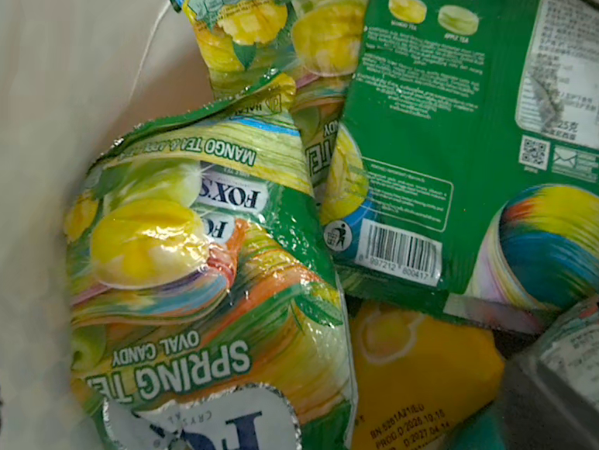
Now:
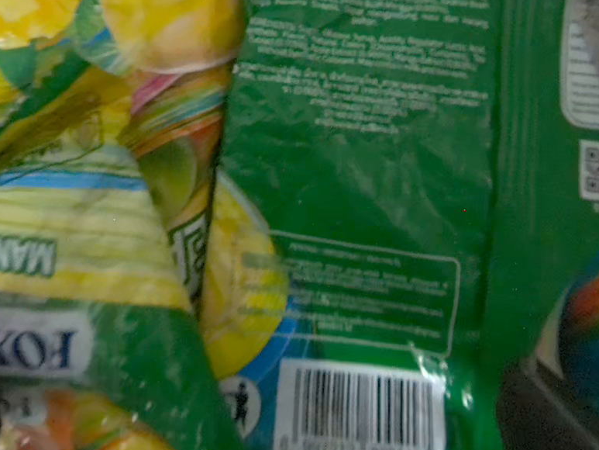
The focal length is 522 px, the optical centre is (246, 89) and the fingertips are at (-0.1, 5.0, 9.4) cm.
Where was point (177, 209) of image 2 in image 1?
[309, 139]
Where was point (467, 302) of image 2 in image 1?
[455, 205]
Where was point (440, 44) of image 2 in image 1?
[456, 78]
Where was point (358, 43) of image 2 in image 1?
[415, 72]
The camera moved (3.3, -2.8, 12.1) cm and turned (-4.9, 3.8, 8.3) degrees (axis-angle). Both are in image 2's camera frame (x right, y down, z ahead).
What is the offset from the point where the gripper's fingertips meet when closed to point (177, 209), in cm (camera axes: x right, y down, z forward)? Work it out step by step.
Match in image 1: (309, 139)
Lens distortion: small
With the camera's turn undone = (309, 139) rotated by (4.9, -3.8, -8.3) degrees = (277, 87)
Parallax in y = 87 - 209 = -122 px
Pixels from centre = 87 - 89 = -2 px
Depth = (focal length · move down - pixels from centre · move ahead) / parallax = (522 · (-2.8) - (-2) · 12.1) / (-122) = (-1461.6 - (-24.2)) / (-122) = -1437.4 / (-122) = 11.8 cm
Right of the camera ≈ -1.6 cm
Down from the camera ≈ 2.5 cm
From the fingertips = (right, down, depth) - fingertips = (-1.6, 2.5, 11.8) - (-0.1, 5.0, 9.4) = (-1.5, -2.5, 2.4) cm
Would closing now pinch that exact spot? no
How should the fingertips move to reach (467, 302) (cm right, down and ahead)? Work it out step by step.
Match in image 1: (455, 205)
Lens distortion: small
With the camera's turn undone = (455, 205) rotated by (4.9, -3.8, -8.3) degrees = (424, 129)
Parallax in y = 129 - 302 = -173 px
Pixels from centre = 129 - 89 = 40 px
Depth = (focal length · move down - pixels from centre · move ahead) / parallax = (522 · (-2.8) - 40 · 12.1) / (-173) = (-1461.6 - 484) / (-173) = -1945.6 / (-173) = 11.2 cm
Right of the camera ≈ 4.8 cm
Down from the camera ≈ 4.3 cm
From the fingertips = (right, down, depth) - fingertips = (4.8, 4.3, 11.2) - (-0.1, 5.0, 9.4) = (4.9, -0.7, 1.8) cm
Would closing now pinch that exact spot? no
